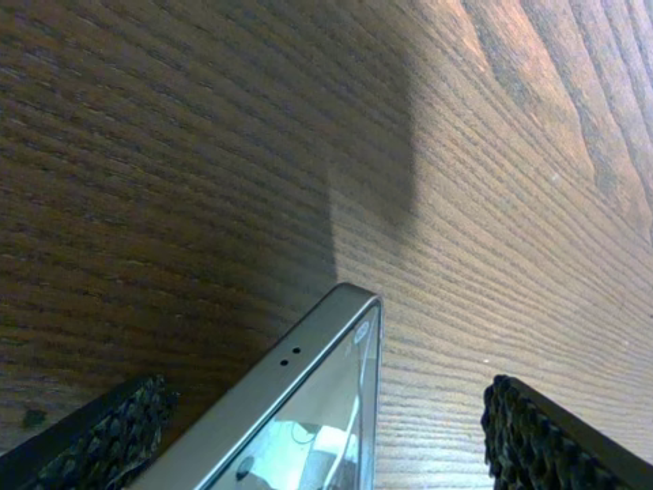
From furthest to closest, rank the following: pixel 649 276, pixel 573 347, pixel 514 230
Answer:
pixel 649 276
pixel 573 347
pixel 514 230

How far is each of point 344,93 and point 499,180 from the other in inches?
2.74

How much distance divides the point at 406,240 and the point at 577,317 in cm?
13.5

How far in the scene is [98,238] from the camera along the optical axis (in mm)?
81

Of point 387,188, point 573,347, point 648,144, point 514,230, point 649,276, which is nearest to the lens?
point 387,188

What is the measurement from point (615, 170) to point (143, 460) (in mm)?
204

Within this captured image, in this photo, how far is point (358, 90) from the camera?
0.104 meters

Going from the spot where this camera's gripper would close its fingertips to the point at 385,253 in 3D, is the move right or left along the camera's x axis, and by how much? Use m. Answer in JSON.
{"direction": "right", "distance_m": 0.018}

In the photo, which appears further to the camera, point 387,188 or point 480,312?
point 480,312

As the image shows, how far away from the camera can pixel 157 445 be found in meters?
0.099

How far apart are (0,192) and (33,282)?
0.017 m

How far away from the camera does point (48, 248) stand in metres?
0.077

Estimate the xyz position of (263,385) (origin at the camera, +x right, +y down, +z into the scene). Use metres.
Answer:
(-0.011, 0.024, 0.076)

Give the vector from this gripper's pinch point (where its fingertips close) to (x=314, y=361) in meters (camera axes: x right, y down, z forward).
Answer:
(0.000, -0.013, -0.015)

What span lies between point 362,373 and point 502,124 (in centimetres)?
9.0

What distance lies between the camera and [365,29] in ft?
0.327

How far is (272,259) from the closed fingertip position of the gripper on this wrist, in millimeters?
34

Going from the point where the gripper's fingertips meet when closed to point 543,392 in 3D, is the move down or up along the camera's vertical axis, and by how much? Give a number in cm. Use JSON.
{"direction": "down", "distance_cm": 3.9}

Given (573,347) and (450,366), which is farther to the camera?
(573,347)

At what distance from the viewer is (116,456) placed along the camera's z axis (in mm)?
82

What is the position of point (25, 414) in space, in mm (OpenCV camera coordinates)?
(-58, 32, 83)

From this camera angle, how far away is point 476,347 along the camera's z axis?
0.169m

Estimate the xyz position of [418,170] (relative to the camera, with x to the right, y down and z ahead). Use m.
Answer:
(0.025, -0.021, 0.123)

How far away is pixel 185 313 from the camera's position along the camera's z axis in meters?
0.096

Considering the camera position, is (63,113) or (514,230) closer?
(63,113)

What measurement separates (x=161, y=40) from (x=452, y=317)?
122 mm

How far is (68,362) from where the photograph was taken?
0.085 metres
